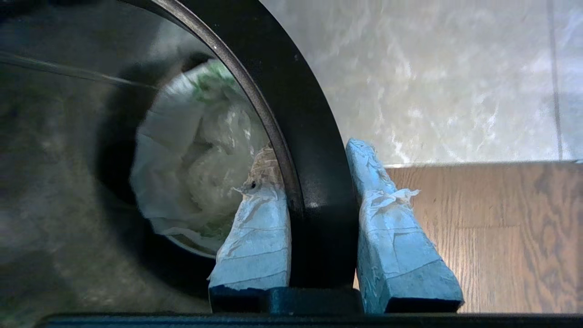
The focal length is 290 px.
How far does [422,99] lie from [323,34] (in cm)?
25.1

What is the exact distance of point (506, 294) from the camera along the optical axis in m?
0.58

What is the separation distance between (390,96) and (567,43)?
40.3 centimetres

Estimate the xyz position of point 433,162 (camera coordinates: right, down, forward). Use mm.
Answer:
(290, -7, 601)

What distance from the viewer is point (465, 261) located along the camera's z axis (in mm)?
585

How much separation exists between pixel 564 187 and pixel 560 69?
253 mm

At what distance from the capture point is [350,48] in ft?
2.06

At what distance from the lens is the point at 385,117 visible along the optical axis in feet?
2.01

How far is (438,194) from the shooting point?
0.60 m

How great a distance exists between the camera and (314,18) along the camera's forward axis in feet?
2.08

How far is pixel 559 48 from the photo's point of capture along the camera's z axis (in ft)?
2.05

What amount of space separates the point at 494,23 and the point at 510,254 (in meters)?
0.49

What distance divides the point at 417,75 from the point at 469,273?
1.372ft

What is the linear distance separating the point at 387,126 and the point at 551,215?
0.38 metres

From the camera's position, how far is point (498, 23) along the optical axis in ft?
2.07

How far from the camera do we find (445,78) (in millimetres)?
619

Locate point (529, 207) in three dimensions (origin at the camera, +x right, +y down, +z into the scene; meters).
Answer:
(0.485, 0.085, 0.595)

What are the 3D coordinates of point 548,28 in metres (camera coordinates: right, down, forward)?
(0.555, -0.300, 0.630)
